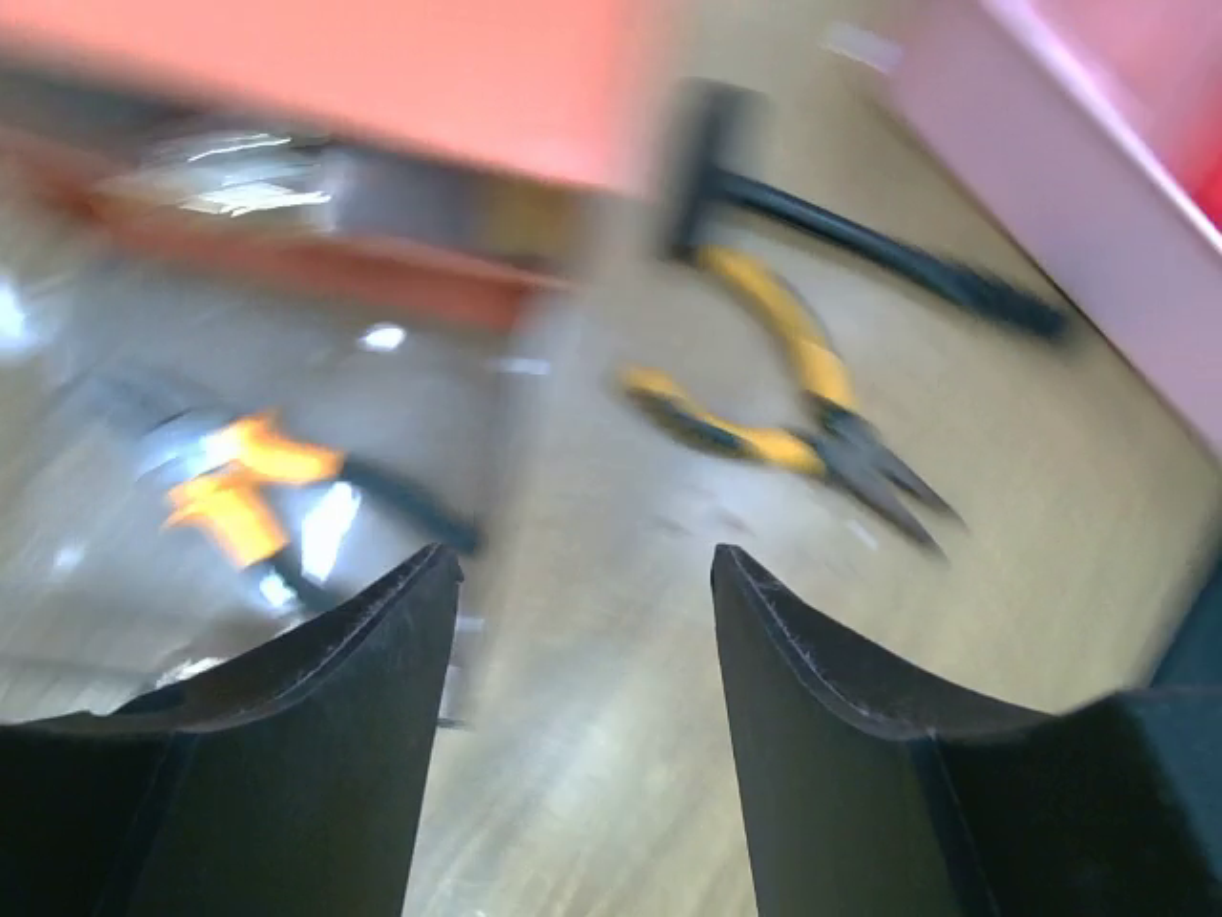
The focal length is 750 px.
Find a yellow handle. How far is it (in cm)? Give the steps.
Position in the image: (821, 371)
Edges: (722, 246), (854, 407)
Apparent span = √((854 − 722)² + (407 − 246)²) = 208 px
Real span ≈ 9.1 cm
Distance = focal length × real span / apparent span = 750 × 9.1 / 208 = 32.8 cm
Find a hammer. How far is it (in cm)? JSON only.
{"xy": [711, 182], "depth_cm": 31.1}
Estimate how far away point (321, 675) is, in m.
0.084
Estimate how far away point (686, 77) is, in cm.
31.7
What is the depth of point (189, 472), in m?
0.269
